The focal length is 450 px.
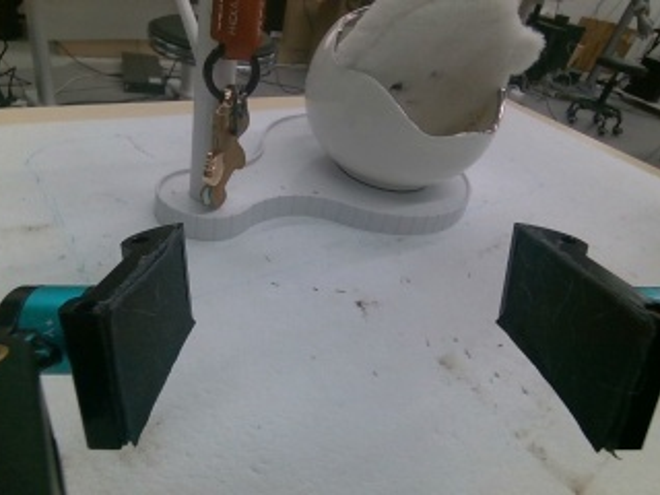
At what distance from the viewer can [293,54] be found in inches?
106.35

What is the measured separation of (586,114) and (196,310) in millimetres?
3566

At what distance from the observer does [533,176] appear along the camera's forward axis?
45.4cm

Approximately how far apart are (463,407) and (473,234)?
0.16 metres

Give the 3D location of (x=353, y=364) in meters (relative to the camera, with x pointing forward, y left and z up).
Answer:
(0.208, -0.011, -0.054)

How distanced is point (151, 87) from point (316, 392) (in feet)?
6.93

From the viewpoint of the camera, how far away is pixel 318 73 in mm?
288

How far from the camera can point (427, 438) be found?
18.6cm

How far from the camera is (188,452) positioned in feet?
0.52

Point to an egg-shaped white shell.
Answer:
(407,106)

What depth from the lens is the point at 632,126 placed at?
3029 mm

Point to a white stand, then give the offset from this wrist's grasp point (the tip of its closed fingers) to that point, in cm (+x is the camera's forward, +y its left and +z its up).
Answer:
(355, 201), offset (18.9, -1.3, 3.9)

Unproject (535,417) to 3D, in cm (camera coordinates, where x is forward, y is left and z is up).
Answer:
(20.8, -9.3, -7.8)

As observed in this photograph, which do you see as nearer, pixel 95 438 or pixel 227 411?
pixel 95 438

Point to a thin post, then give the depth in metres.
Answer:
[203,135], 0.241 metres

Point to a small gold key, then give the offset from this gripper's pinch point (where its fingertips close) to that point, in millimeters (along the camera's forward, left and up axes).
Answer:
(223,157), offset (133, 63, 57)

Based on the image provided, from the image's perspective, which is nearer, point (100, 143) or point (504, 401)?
point (504, 401)

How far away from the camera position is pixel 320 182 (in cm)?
31.3

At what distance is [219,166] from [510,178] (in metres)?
0.30

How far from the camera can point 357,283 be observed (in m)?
0.26

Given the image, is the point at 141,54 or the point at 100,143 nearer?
the point at 100,143
